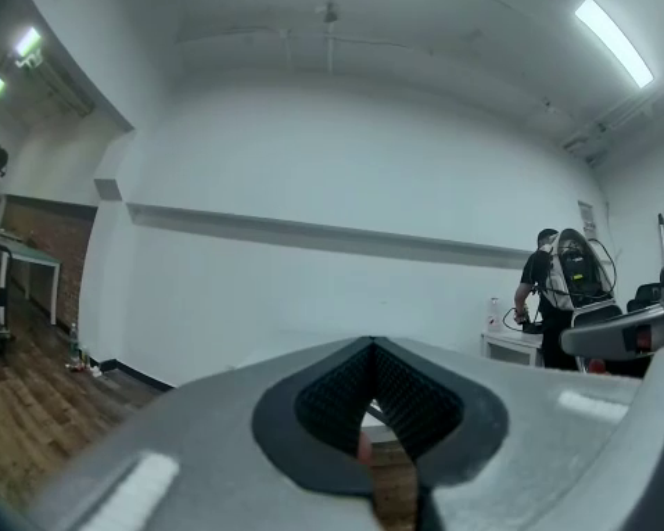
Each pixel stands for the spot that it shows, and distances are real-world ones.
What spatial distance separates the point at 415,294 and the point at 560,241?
0.98m

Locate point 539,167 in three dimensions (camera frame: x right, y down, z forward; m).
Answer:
(2.182, -0.981, 1.383)

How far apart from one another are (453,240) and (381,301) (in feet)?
2.25

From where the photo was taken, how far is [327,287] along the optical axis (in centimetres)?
144.3

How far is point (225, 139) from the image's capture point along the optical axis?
1.41 metres

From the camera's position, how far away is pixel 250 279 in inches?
57.06

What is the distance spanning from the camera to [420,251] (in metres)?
1.45

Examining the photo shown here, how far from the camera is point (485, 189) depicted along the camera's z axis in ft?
4.48

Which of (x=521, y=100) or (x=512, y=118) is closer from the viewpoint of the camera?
(x=521, y=100)

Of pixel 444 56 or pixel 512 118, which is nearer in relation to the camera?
pixel 444 56

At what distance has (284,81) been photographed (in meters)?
1.45

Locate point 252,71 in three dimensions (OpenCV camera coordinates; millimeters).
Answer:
(-850, -1798, 1471)

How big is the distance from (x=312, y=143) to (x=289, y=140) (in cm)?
18.3

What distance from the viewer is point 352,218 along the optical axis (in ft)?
4.44

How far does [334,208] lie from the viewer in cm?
136.0

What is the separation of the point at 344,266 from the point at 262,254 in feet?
1.89

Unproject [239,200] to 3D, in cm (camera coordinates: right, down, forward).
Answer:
(-65.2, -43.0, 137.0)

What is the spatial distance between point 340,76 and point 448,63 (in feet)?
3.26

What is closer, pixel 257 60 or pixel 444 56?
pixel 444 56

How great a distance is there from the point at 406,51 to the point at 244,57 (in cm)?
151.0

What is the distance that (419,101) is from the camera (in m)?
1.43
